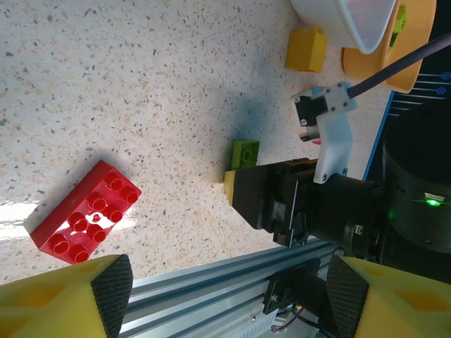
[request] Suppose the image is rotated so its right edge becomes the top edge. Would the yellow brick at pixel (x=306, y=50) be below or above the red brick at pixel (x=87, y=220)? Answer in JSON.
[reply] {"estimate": "above"}
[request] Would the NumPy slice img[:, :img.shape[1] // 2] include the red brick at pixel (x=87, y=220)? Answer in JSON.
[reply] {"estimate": "yes"}
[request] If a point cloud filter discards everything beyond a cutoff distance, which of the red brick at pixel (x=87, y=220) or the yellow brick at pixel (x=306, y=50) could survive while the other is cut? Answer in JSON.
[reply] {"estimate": "the red brick"}
